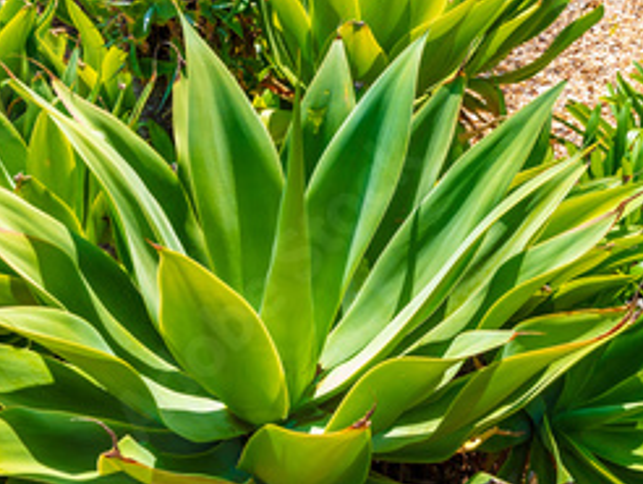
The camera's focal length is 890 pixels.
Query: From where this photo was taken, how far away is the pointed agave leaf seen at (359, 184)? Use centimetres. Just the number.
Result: 128
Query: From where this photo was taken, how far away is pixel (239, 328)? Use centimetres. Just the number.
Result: 102
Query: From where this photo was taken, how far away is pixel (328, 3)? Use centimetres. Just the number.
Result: 185
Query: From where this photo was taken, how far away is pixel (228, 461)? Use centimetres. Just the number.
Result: 118
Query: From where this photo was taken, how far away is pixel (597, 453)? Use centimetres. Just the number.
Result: 140
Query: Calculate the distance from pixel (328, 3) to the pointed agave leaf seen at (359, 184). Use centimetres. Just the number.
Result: 72
